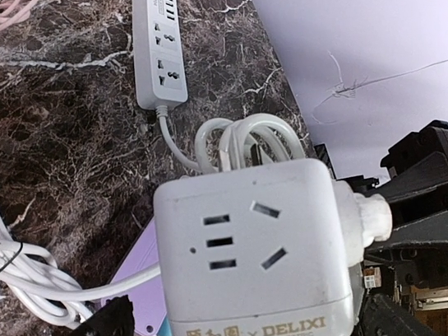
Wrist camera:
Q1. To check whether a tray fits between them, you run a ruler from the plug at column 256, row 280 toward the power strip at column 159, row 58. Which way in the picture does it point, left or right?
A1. Left

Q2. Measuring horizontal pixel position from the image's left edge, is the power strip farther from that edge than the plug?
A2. No

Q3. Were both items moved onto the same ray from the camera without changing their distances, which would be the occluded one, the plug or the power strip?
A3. The power strip

